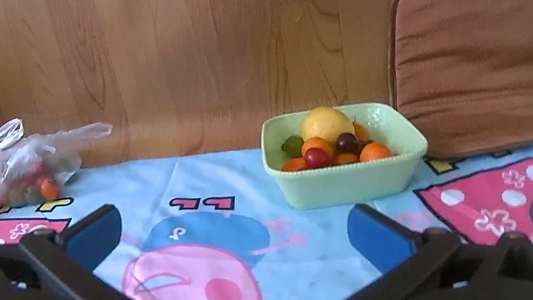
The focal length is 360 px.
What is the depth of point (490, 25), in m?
0.459
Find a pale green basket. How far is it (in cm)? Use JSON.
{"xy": [339, 185], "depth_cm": 33.8}
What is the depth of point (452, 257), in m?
0.079
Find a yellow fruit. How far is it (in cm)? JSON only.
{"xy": [326, 124], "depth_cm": 41.7}
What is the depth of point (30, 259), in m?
0.076
